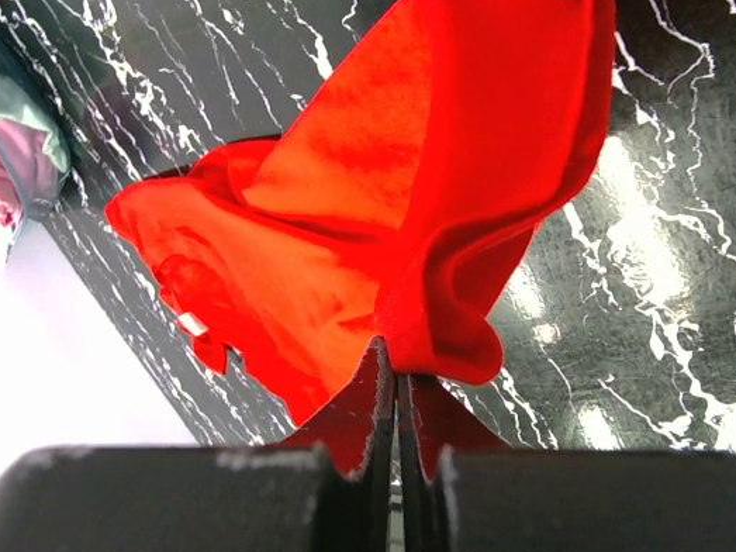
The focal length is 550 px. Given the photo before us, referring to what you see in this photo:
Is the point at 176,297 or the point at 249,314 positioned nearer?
the point at 249,314

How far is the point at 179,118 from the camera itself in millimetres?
463

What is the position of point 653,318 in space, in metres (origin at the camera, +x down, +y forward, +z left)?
(0.022, 0.271, -0.145)

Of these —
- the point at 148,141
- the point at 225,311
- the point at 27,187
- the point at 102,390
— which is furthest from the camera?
the point at 102,390

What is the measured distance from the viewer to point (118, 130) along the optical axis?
0.54m

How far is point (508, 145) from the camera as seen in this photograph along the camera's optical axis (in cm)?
18.4

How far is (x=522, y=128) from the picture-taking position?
185 mm

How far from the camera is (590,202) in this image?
0.857ft

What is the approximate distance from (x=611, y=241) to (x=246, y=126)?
0.884 feet

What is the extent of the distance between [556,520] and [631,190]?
0.808 ft

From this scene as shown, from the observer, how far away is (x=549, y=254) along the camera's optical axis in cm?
29.3

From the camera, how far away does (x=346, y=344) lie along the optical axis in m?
0.43

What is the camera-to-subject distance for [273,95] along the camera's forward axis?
0.37 m

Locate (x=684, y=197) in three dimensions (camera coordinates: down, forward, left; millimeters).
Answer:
(-34, 231, -138)

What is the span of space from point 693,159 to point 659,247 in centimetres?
4.5

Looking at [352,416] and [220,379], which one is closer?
[352,416]

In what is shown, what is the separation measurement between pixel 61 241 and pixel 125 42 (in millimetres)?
505

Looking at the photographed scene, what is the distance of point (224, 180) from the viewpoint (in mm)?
442

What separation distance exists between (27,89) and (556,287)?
59.9 cm

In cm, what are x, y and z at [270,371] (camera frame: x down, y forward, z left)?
(9.7, 57.3, 9.9)

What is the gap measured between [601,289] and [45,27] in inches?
21.57

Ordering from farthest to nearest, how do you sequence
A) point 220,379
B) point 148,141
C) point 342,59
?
1. point 220,379
2. point 148,141
3. point 342,59

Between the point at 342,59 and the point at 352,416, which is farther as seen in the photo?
the point at 342,59
